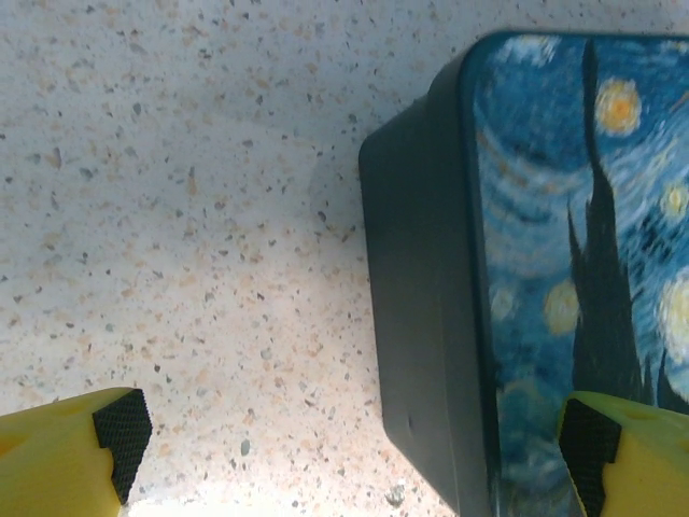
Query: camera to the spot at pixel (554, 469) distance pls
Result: 91 millimeters
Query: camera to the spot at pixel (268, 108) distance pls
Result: 146 millimeters
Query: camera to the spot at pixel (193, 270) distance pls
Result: 141 millimeters
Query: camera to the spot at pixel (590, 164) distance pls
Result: 91 millimeters
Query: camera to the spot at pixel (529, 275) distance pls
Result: 87 millimeters
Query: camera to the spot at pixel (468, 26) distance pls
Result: 167 millimeters
